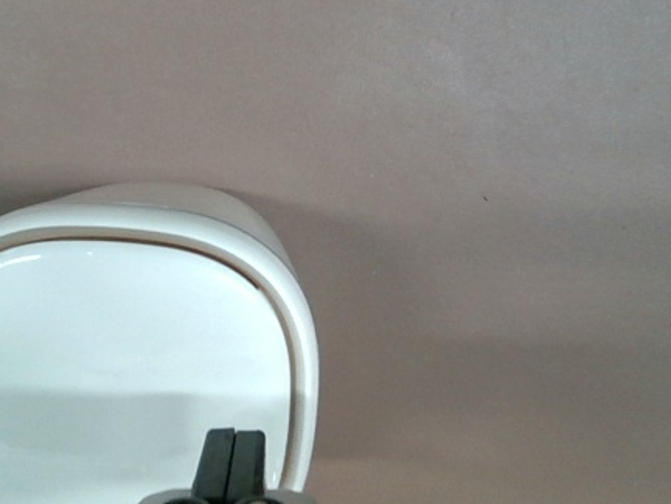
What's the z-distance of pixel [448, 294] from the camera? Looks like 32.7 cm.
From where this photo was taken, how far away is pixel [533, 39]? Pixel [533, 39] sits about 30.2 cm away.
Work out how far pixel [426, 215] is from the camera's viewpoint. 31.6 cm.
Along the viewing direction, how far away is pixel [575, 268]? I'd say 33.3 cm.
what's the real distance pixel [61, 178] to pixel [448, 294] I'd say 20.9 cm.
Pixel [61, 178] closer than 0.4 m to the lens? Yes
